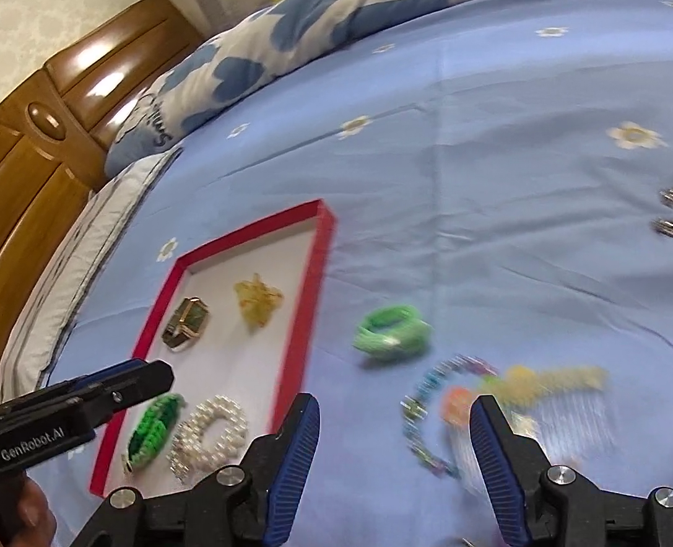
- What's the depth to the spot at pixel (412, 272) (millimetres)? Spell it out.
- Two hundred sixty-nine millimetres.
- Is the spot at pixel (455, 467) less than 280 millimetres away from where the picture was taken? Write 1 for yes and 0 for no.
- 1
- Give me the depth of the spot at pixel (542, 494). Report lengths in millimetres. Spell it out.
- Sixty-three millimetres.
